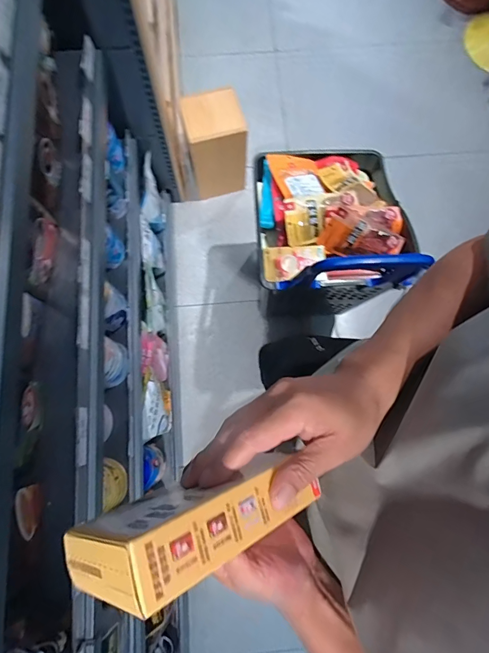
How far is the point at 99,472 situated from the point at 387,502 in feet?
1.870

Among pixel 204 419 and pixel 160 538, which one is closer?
pixel 160 538

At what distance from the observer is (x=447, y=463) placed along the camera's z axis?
25.6 cm

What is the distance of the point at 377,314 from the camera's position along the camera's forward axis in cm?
140.1

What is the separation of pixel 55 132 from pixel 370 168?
847mm

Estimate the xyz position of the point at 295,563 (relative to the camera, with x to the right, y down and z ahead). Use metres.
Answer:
(0.044, 0.204, 0.330)

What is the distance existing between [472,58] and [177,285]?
1.747 metres

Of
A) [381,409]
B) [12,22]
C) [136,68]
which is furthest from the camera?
[136,68]

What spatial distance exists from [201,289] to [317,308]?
45.9 cm

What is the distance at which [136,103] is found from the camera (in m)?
1.055

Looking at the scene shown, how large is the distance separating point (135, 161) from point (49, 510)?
3.164 feet

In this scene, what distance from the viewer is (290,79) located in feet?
5.902

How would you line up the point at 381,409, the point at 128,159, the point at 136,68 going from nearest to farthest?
the point at 381,409, the point at 136,68, the point at 128,159

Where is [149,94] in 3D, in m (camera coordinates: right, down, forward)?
(-0.260, -0.634, 1.047)

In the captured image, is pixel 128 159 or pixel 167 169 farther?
pixel 167 169

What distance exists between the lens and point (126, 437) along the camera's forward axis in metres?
0.976

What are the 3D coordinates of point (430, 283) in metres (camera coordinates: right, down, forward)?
(0.189, -0.043, 0.389)

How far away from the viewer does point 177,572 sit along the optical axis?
20.6cm

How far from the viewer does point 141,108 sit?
1076 millimetres

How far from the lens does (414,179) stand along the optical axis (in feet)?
5.443

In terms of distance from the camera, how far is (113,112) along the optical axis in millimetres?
1033

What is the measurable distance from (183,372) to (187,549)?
123.1cm

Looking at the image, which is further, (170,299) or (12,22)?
(170,299)
